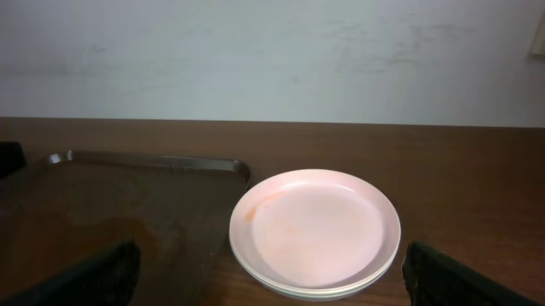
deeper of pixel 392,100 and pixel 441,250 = pixel 392,100
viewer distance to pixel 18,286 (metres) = 0.290
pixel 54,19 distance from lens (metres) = 0.627
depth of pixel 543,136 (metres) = 0.500
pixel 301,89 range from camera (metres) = 0.593
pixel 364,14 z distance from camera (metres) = 0.501
